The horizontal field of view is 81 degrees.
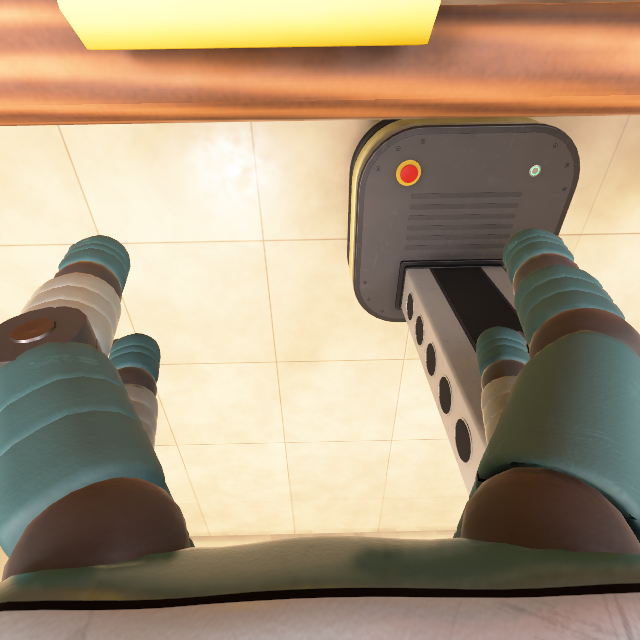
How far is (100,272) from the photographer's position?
0.314 ft

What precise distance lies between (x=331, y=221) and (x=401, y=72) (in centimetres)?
92.4

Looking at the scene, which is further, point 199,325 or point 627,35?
point 199,325

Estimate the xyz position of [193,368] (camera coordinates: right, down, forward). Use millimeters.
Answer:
(-447, 172, 1321)

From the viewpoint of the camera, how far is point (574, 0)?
0.097 metres

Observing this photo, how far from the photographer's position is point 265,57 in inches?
4.54

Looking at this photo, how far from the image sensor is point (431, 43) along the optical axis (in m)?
0.114

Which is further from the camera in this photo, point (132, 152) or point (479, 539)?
point (132, 152)

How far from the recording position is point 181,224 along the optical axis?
1.020 metres

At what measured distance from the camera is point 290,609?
0.097 ft

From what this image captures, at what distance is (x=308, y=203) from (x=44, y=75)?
90.8cm

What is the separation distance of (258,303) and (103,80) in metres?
1.059

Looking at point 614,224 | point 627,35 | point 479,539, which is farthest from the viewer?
point 614,224

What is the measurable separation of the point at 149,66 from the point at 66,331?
9.4cm

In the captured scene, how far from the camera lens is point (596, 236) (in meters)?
1.060

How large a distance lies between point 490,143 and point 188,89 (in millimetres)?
716

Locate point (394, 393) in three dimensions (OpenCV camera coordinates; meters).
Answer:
(0.281, 0.277, 1.410)

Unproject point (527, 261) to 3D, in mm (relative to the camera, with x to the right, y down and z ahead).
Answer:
(56, -16, 100)

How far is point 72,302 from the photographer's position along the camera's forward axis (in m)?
0.080

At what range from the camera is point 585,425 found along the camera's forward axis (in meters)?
0.049

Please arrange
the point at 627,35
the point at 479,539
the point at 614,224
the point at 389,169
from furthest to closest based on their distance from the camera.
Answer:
the point at 614,224, the point at 389,169, the point at 627,35, the point at 479,539

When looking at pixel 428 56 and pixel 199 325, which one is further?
pixel 199 325

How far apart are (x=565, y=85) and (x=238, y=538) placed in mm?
2312
